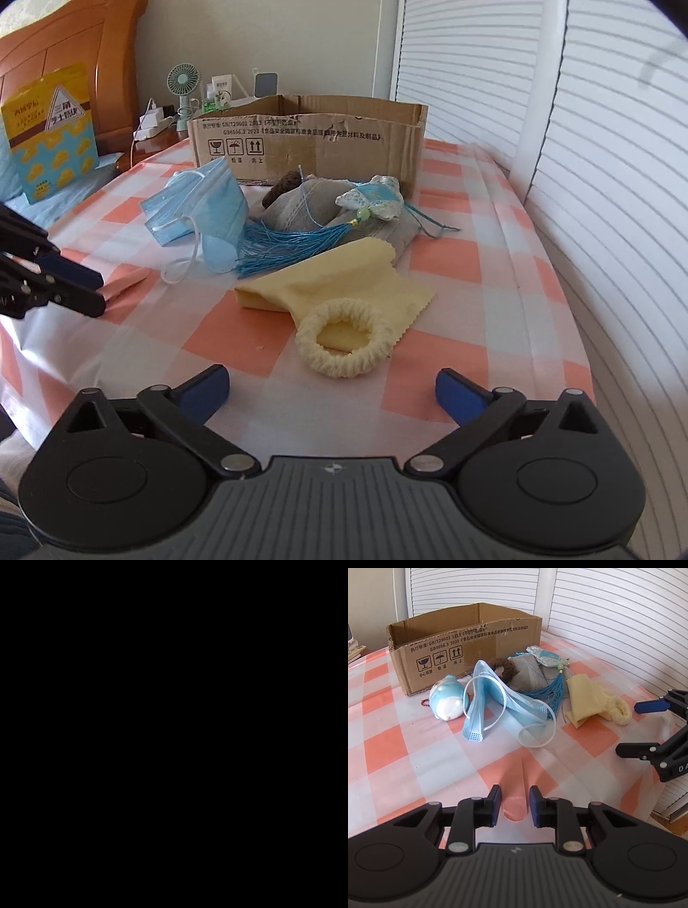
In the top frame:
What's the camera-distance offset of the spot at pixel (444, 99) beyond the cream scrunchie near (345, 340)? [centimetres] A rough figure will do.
47
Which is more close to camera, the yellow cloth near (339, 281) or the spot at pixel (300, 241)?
yellow cloth near (339, 281)
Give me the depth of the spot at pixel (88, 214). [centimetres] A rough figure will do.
30
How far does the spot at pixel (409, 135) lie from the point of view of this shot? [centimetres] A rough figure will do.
26
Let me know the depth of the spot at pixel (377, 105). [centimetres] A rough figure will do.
45
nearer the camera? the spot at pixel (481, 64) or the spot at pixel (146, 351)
spot at pixel (146, 351)
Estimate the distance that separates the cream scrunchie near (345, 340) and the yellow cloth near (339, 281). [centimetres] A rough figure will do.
4
